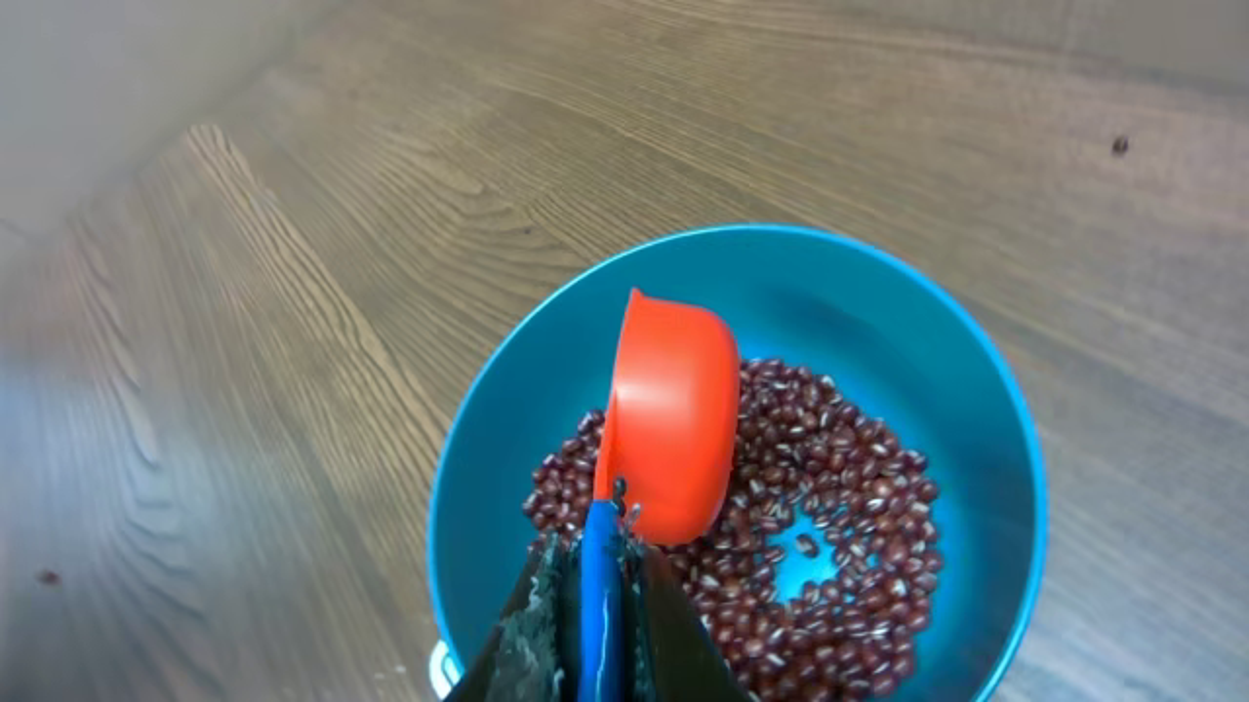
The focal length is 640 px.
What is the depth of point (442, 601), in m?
0.18
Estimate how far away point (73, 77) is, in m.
0.66
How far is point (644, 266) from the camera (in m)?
0.23
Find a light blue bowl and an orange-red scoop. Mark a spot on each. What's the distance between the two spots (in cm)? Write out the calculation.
Light blue bowl: pixel (826, 305), depth ≈ 21.9 cm
Orange-red scoop: pixel (666, 449), depth ≈ 13.8 cm
Difference across the image ≈ 7.2 cm
Depth difference = 21.9 - 13.8 = 8.1 cm
Total distance = sqrt(difference across the image^2 + depth difference^2) = sqrt(7.2^2 + 8.1^2) = 10.8 cm
